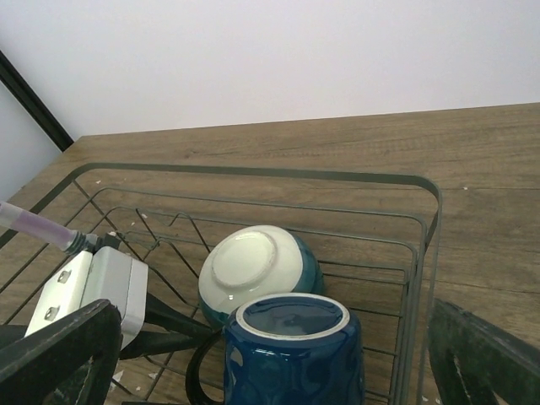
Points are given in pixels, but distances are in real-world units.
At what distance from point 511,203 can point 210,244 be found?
333mm

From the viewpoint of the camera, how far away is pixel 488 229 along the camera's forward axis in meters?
0.318

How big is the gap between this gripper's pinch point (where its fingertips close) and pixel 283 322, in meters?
0.108

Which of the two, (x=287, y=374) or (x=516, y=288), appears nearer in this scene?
(x=287, y=374)

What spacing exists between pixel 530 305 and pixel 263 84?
17.73 inches

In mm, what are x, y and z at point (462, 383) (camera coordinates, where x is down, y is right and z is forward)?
(44, 47, 79)

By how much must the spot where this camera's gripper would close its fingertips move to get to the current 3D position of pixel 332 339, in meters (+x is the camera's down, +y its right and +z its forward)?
(0.039, 0.032, 0.080)

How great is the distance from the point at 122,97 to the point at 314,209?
19.30 inches

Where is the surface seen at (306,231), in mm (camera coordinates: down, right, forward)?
(33, 44, 378)

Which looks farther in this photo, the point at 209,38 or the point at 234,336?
the point at 209,38

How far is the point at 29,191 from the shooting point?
2.175ft

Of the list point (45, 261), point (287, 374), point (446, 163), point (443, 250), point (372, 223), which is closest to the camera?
point (287, 374)

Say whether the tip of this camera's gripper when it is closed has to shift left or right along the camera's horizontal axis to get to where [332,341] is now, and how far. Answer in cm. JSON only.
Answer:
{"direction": "right", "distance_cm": 3.3}

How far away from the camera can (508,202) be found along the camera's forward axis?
1.097 feet

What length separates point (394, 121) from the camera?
1.607 ft

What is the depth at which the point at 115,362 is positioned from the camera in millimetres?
93

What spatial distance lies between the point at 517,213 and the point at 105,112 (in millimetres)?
745

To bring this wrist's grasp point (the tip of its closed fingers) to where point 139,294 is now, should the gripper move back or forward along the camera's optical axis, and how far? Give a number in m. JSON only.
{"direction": "forward", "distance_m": 0.054}

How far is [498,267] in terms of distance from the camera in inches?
11.37

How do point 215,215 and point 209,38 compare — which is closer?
point 215,215

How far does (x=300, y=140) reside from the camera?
20.55 inches

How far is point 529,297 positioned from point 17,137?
0.931 metres

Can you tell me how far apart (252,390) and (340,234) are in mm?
208

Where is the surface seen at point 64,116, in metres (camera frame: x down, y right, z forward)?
(-0.202, -0.480, 0.767)

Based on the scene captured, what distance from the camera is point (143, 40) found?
55.2cm

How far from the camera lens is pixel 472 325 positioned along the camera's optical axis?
74 mm

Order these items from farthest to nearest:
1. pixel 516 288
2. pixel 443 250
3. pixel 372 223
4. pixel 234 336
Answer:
pixel 372 223 → pixel 443 250 → pixel 516 288 → pixel 234 336
